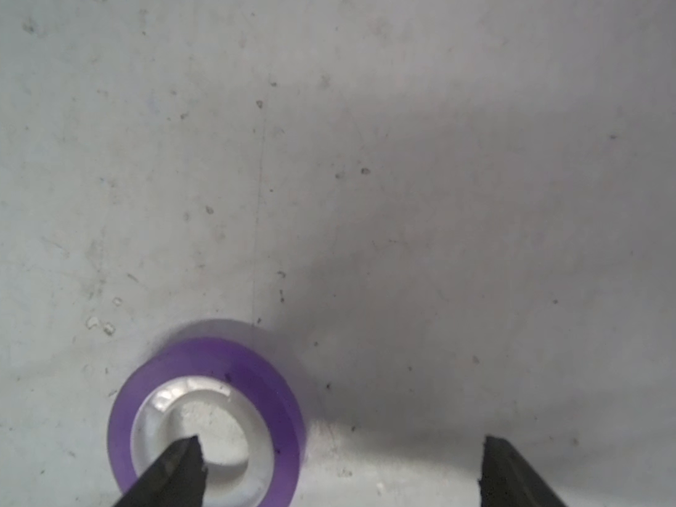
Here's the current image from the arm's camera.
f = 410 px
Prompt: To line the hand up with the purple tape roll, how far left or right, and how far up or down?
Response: left by 3.2 centimeters / up by 1.0 centimeters

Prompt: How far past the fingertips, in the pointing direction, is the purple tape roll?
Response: 2.0 centimeters

